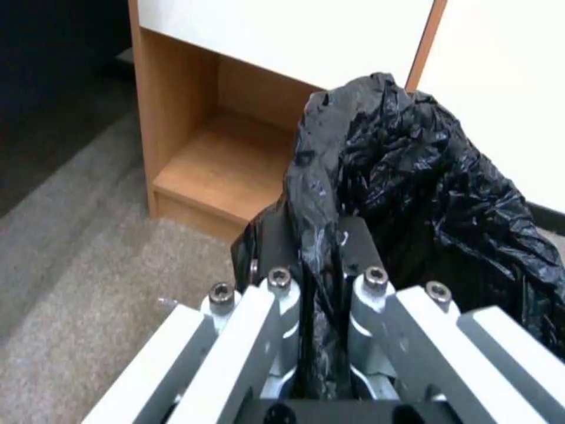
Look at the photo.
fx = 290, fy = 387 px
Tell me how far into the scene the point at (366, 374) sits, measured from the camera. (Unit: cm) 9.4 cm
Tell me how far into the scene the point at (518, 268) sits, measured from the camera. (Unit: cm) 13.1 cm
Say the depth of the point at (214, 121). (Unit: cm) 69.3 cm
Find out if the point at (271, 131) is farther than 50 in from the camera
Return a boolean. false
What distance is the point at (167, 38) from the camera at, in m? 0.461 m
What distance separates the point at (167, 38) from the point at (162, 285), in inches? 12.0 in
